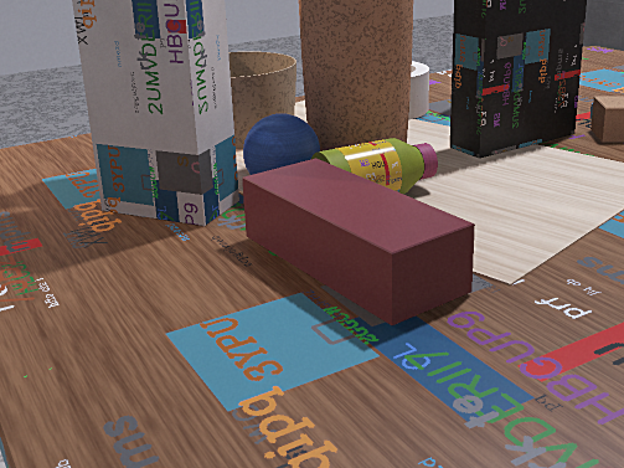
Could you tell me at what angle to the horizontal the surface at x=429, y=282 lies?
About 90 degrees.
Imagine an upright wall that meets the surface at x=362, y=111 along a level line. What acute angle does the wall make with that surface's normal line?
About 87 degrees.
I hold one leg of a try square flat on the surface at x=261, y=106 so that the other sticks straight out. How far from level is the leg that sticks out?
About 5 degrees.
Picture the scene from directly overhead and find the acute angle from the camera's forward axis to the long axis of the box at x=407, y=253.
About 34 degrees.
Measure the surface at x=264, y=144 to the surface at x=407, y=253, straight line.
About 0.227 m.
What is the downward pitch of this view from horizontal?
About 24 degrees.
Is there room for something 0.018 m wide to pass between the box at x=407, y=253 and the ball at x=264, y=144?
Yes.
